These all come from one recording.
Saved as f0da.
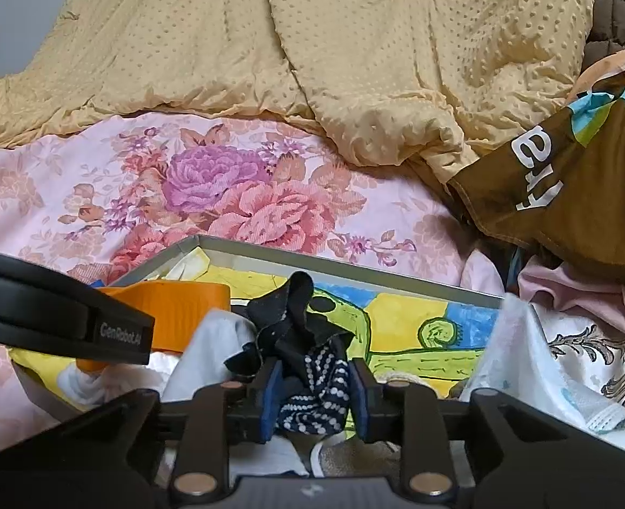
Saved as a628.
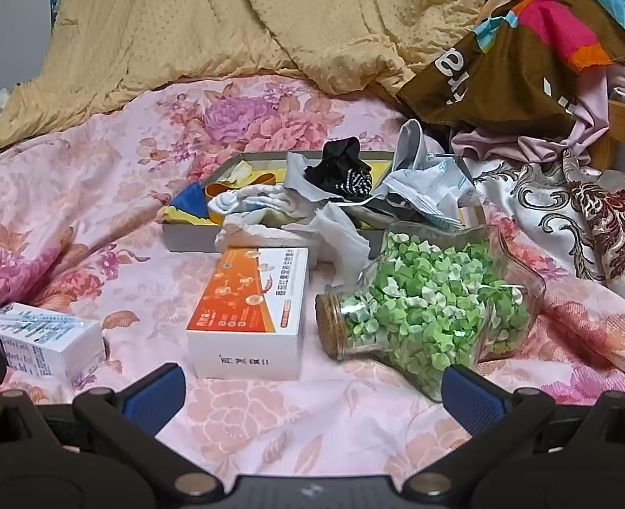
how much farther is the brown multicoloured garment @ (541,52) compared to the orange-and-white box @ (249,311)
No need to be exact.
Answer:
20 cm.
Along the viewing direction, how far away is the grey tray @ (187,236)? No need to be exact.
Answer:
44 cm.
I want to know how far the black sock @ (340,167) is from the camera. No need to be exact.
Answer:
41 cm.
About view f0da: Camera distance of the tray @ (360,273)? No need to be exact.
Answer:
39 cm.
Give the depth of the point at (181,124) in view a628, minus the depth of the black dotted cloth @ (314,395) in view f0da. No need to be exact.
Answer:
55 cm.
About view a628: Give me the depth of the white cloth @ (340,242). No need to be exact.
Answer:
32 cm.
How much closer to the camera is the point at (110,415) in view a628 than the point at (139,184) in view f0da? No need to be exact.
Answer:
38 cm.
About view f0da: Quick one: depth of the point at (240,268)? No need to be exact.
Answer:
42 cm.
